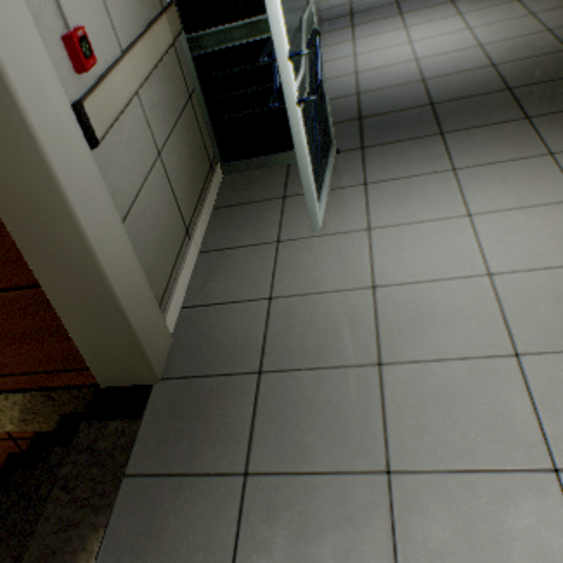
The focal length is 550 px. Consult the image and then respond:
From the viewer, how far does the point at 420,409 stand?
2101 millimetres

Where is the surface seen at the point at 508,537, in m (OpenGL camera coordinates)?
(0.65, -0.75, -1.69)

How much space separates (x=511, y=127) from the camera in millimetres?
3650

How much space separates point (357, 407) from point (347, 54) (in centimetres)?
429

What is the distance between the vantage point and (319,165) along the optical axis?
3265mm

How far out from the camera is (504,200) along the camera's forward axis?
3.05m

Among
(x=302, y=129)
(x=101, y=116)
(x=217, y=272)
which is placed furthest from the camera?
(x=217, y=272)

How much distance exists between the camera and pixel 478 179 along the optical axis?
128 inches

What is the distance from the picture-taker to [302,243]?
312 centimetres

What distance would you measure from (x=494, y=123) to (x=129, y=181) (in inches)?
96.2

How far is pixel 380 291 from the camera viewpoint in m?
2.67

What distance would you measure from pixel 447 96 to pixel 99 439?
11.2 ft

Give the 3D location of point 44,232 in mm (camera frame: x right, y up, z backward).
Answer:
(-889, 180, -1974)

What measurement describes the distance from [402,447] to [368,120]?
2837 millimetres

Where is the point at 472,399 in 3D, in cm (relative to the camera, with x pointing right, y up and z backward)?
(67, -43, -210)

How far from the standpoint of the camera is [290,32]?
2758 millimetres

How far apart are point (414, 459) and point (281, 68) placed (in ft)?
5.86

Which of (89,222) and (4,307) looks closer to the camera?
(89,222)

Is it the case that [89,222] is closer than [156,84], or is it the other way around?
[89,222]

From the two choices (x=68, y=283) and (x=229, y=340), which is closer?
(x=68, y=283)

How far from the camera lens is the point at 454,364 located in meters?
2.24

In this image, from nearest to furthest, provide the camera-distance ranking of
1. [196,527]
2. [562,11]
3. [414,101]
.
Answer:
1. [196,527]
2. [414,101]
3. [562,11]

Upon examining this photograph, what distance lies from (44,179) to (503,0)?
210 inches
